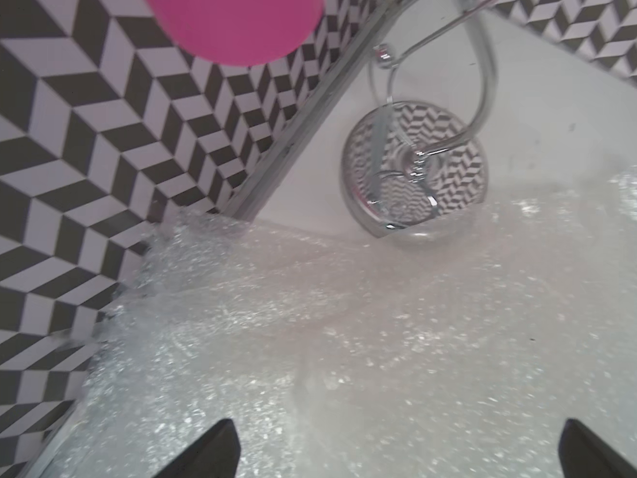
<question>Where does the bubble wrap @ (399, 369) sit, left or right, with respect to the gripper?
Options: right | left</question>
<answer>right</answer>
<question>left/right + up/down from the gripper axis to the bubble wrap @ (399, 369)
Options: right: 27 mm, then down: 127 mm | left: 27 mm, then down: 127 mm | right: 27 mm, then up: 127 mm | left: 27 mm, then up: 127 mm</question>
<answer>right: 27 mm, then down: 127 mm</answer>
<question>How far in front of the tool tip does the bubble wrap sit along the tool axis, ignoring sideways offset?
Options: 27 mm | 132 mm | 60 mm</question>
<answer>132 mm</answer>
